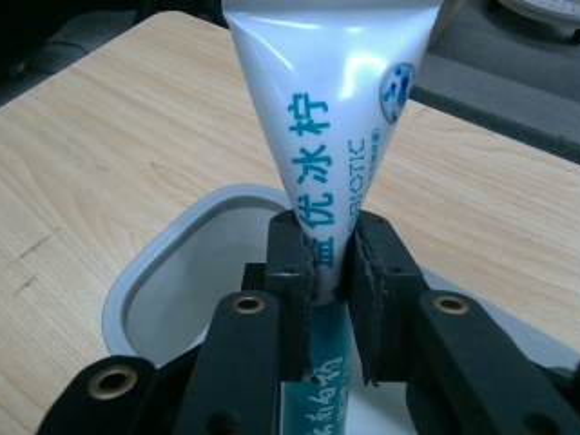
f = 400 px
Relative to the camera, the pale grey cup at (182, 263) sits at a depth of 5.8in.
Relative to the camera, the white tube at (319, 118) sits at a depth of 2.9in.
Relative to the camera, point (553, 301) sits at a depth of 9.5in.
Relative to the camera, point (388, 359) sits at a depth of 3.1in.
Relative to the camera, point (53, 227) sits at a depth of 10.7in.
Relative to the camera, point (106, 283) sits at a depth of 9.7in.
